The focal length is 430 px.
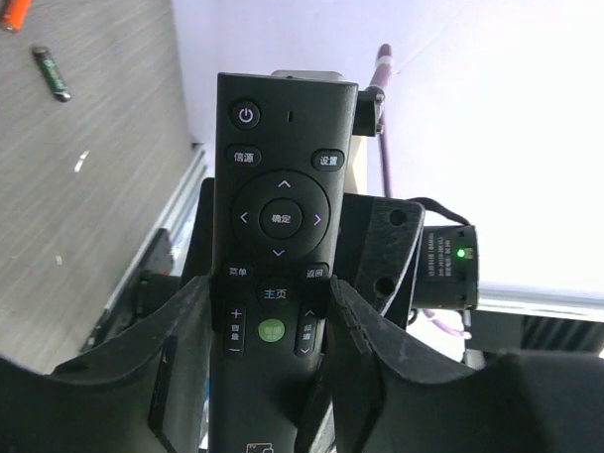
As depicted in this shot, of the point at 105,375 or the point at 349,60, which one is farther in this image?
the point at 349,60

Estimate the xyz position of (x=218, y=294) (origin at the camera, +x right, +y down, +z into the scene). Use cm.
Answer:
(-2.6, 2.1, 13.0)

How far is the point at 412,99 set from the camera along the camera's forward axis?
25.37 inches

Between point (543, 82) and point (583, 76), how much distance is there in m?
0.05

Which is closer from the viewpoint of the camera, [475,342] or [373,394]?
[373,394]

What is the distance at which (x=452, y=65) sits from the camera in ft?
2.00

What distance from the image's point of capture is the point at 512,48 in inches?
23.16

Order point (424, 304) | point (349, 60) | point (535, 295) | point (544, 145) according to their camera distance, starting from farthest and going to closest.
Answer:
point (535, 295) > point (544, 145) > point (349, 60) > point (424, 304)

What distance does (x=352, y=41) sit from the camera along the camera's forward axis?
0.59 meters

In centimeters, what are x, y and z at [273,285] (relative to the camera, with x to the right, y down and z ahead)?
(-0.9, 1.8, 12.9)

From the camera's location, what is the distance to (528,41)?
58.1 cm

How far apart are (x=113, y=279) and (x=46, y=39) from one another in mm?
240

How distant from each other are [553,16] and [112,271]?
2.027 feet

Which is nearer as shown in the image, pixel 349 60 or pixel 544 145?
pixel 349 60

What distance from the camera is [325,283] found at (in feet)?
0.43

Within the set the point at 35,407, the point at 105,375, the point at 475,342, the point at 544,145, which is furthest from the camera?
the point at 475,342

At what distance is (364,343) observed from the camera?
0.09 metres

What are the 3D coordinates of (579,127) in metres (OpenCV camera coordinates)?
(0.404, -0.145, 0.650)

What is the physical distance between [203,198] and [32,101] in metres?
0.18

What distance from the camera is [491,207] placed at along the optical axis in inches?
29.64

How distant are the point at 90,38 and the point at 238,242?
0.34 metres

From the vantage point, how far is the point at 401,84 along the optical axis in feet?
2.07
